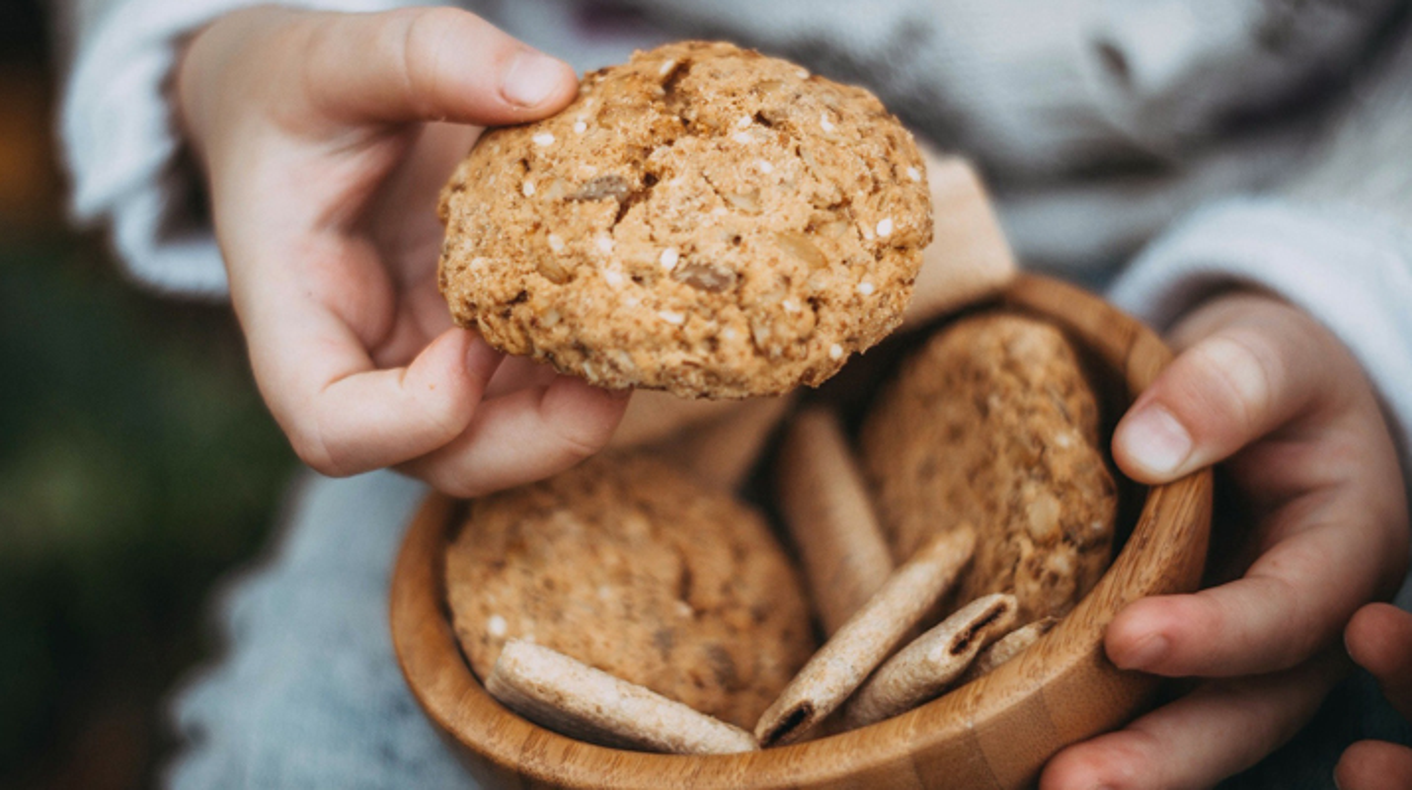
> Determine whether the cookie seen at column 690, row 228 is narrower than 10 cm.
Yes
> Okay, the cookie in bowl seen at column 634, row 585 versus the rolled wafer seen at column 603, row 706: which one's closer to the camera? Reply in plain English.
The rolled wafer is nearer the lens.
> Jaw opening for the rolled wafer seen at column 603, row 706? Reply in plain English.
It measures about 1.0 cm.
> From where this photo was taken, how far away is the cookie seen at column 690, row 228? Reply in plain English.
16.3 cm from the camera.
